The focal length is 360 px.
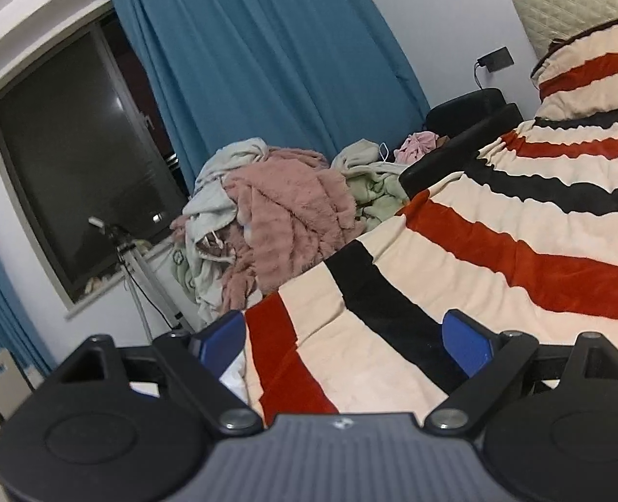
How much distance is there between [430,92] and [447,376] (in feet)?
6.394

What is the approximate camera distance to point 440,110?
175.6 centimetres

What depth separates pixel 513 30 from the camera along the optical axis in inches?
43.97

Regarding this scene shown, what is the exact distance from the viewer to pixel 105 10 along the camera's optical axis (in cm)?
153.5

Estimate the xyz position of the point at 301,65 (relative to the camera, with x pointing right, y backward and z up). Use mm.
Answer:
(-60, -1767, 994)

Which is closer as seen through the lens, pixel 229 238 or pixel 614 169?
pixel 614 169

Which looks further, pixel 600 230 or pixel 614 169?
pixel 614 169

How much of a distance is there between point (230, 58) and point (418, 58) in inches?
41.65

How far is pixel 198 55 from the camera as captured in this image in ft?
5.309

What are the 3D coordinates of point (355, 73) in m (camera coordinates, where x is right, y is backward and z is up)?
(0.243, -1.835, 0.991)

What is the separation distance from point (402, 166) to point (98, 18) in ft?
6.508

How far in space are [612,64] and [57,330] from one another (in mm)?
2669

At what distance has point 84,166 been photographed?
67.41 inches

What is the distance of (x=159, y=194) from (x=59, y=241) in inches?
26.96

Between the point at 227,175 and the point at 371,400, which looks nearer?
the point at 371,400

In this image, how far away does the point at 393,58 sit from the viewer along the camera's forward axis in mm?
1863

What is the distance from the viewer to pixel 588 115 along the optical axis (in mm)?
708

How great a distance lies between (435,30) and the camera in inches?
60.07

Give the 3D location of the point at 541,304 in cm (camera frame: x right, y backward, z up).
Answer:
(26.5, -35.1, -6.6)

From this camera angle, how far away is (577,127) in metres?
0.703

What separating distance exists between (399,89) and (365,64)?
0.838ft

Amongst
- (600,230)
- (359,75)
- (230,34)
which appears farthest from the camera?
(359,75)

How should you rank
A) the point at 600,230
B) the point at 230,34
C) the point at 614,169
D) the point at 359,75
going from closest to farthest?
1. the point at 600,230
2. the point at 614,169
3. the point at 230,34
4. the point at 359,75
